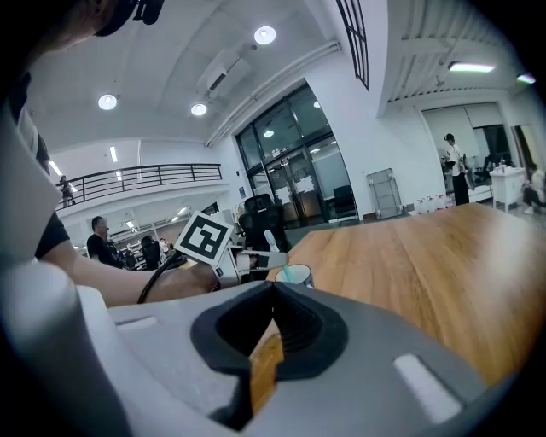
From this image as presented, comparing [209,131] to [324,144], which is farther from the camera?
[209,131]

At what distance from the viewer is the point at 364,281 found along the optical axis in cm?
26.0

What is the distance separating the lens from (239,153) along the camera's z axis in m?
5.11

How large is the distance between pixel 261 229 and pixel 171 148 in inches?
221.10

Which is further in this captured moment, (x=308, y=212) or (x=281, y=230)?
(x=308, y=212)

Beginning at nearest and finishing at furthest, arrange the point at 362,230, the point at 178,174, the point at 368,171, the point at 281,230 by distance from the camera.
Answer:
the point at 362,230 < the point at 281,230 < the point at 368,171 < the point at 178,174

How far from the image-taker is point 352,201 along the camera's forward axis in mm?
3124

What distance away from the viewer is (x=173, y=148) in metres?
4.07

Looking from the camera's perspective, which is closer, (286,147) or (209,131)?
(286,147)

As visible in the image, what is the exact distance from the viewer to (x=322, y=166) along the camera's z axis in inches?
141.21

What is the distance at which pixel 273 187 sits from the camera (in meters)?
4.74

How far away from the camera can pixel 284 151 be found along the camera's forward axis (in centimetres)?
404.4

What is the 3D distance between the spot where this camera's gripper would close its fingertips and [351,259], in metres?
0.38

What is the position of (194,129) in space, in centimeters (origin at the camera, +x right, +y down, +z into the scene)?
(-357.8, -400.8, 459.7)

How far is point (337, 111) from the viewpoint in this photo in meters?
2.66

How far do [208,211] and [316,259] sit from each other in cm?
833.3

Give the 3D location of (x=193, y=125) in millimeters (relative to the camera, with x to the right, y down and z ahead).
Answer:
(-3645, -4189, 4487)

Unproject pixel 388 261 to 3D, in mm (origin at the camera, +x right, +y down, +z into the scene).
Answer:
(323, 124, 280)

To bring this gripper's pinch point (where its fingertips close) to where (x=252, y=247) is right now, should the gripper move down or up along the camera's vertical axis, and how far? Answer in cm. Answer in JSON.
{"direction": "down", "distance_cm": 29.3}

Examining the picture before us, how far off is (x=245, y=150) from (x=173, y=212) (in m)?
4.54

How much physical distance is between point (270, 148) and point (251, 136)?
3.899 feet

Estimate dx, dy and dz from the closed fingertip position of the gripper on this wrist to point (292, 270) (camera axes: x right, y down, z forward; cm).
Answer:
(4.7, 6.2, 16.1)

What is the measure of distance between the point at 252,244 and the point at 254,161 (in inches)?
175.04

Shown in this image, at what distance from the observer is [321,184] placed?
12.307 feet

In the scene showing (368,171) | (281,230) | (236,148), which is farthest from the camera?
(236,148)

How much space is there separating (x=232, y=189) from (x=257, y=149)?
2066mm

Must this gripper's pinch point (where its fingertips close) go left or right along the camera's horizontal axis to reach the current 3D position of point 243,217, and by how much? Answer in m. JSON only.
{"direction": "left", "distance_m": 0.309}
